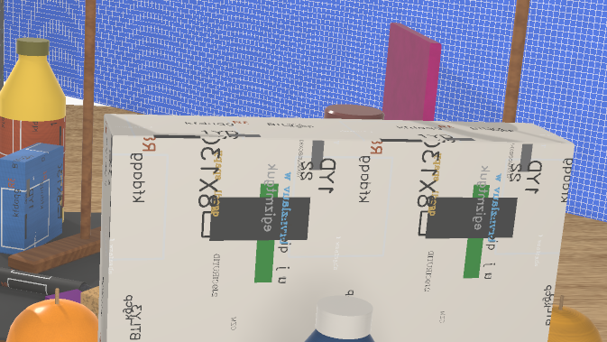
Depth to the marker at pixel column 27, row 281, please.

0.896 metres.

From the camera, how far is pixel column 375, row 318?

0.650 metres.

When you look at this picture and think about how far things are from the camera, which would you say is nearer, pixel column 88, row 13 or pixel column 556, row 307?

Pixel column 556, row 307.

